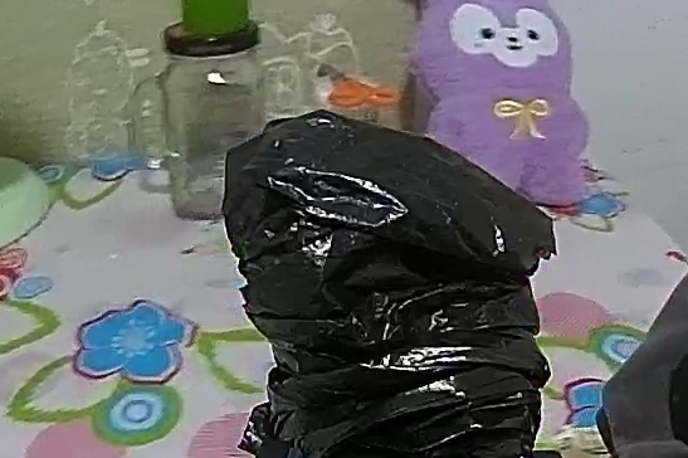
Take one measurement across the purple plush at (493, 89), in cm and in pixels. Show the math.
Physical span ≈ 11.6 cm
Opposite edges: (433, 102), (571, 74)
Apparent span = √((571 - 433)² + (102 - 74)²) = 141 px
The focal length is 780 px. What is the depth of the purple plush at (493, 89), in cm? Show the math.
Depth = focal length · physical span / apparent span = 780 · 11.6 / 141 = 64.2 cm
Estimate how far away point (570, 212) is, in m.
0.608
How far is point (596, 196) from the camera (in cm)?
63.5
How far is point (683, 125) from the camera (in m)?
0.780
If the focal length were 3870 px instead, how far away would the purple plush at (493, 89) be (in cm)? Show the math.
Depth = focal length · physical span / apparent span = 3870 · 11.6 / 141 = 318.4 cm
